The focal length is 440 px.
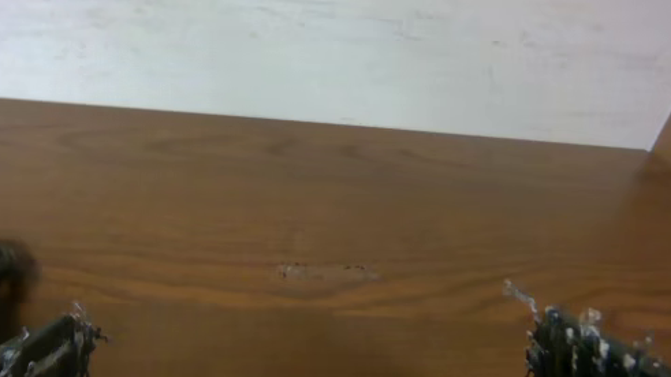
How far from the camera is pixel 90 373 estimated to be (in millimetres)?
249

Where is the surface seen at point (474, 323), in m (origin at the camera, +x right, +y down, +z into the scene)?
(0.102, 0.099, 0.333)

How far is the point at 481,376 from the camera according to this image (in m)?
0.293

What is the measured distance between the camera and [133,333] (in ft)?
0.913

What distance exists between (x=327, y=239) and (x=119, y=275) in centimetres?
17.3

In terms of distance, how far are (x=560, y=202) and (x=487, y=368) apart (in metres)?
0.279

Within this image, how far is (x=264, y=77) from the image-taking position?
0.580 meters

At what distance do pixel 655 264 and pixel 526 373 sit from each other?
222 millimetres

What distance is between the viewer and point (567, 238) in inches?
17.66

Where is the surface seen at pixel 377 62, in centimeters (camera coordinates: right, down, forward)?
(5.3, -16.4, 58.5)

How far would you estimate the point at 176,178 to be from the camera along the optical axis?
0.446 metres

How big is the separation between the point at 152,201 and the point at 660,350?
16.85 inches

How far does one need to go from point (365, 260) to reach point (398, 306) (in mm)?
55

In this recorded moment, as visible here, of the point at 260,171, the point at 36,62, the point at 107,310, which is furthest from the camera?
the point at 36,62

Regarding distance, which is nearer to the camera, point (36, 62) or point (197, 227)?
point (197, 227)

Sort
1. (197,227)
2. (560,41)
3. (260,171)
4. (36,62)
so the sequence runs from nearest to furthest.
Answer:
(197,227), (260,171), (36,62), (560,41)

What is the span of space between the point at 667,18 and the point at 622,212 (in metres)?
0.273

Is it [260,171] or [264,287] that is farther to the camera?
[260,171]

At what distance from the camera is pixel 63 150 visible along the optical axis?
46.3cm

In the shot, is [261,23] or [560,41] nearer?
[261,23]

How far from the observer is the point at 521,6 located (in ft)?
1.858

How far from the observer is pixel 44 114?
0.532 metres

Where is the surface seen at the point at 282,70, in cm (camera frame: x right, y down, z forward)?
(-7.1, -15.4, 57.8)
